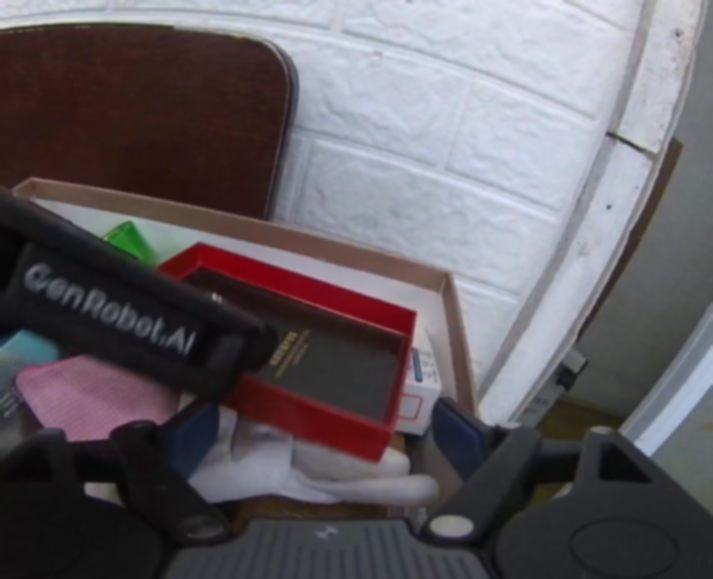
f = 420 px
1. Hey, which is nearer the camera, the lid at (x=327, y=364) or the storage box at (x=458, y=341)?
From the camera's viewpoint, the closer of the lid at (x=327, y=364) and the storage box at (x=458, y=341) is the lid.
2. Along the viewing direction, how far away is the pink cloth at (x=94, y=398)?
Relative to the camera, the pink cloth at (x=94, y=398) sits at a depth of 13.1 cm.
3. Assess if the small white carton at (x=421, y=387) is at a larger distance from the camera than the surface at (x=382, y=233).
no
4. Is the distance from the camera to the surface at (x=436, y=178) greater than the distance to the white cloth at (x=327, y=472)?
yes
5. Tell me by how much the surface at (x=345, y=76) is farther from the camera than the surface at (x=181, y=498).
The extra depth of the surface at (x=345, y=76) over the surface at (x=181, y=498) is 20.4 cm.
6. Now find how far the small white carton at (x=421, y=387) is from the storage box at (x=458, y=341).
Taking depth into account, the storage box at (x=458, y=341) and the small white carton at (x=421, y=387) are 4.2 cm apart.
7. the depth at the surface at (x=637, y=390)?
The depth of the surface at (x=637, y=390) is 137.5 cm.
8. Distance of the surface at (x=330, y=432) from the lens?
The surface at (x=330, y=432) appears at a camera distance of 14.6 cm.
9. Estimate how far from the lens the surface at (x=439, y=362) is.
Relative to the camera, the surface at (x=439, y=362) sits at a depth of 21.2 cm.
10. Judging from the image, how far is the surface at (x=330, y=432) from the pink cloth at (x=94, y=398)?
Measured in 3D, the distance from the surface at (x=330, y=432) to the pink cloth at (x=94, y=398) is 8.9 cm.
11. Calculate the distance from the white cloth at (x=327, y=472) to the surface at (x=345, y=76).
From the white cloth at (x=327, y=472) to the surface at (x=345, y=76) it is 24.4 cm.
